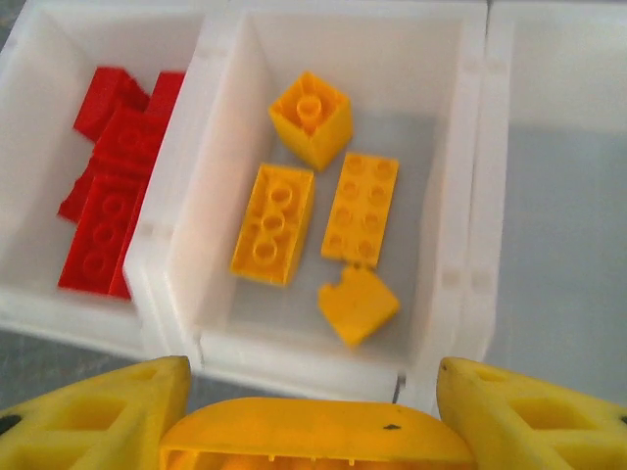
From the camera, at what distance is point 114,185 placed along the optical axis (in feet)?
0.681

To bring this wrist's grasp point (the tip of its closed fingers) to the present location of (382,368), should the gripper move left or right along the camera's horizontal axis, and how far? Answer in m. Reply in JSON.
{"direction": "right", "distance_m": 0.026}

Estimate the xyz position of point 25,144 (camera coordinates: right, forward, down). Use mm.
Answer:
(-160, 208, -48)

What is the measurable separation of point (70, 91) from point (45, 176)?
54mm

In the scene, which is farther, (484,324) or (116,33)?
(116,33)

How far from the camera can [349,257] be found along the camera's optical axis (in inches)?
8.20

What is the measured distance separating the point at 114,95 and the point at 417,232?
206mm

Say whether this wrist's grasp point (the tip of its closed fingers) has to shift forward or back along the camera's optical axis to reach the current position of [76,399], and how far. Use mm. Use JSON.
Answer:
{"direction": "back", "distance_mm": 23}

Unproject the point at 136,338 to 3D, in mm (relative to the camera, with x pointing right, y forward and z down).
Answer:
(-87, 183, 51)

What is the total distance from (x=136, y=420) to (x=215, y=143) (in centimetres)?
13.2

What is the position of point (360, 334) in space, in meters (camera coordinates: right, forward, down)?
(0.020, 0.176, 0.047)

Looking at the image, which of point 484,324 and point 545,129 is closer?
point 484,324

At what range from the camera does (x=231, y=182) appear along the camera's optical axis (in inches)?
7.66

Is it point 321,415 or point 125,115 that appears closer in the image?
point 321,415

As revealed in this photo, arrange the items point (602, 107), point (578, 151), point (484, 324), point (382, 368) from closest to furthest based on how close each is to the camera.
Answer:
point (484, 324), point (382, 368), point (602, 107), point (578, 151)

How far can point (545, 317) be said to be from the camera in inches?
7.72

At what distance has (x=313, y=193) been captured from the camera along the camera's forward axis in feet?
0.728

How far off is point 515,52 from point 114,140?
0.208 m

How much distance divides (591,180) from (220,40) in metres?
0.210

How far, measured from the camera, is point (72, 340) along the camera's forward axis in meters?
0.197

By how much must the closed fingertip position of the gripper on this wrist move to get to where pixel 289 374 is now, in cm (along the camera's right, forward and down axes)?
(-1.3, 7.6, 2.8)

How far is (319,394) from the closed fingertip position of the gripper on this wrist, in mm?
86

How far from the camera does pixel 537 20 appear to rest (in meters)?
0.157

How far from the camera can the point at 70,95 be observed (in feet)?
0.757

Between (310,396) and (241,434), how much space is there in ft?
0.323

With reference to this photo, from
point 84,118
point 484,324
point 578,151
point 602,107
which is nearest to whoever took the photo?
point 484,324

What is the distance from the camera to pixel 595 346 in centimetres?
18.9
